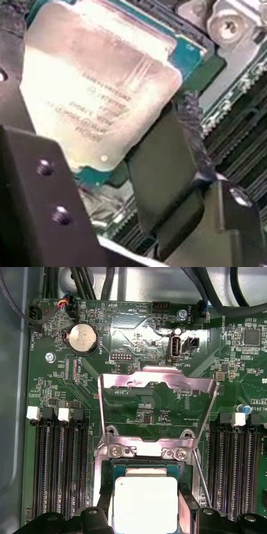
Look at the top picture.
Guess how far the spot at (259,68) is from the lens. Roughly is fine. about 16 cm
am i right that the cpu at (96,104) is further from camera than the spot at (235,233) yes
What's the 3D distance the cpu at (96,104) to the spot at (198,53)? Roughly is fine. about 3 cm
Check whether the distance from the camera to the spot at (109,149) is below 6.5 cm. no
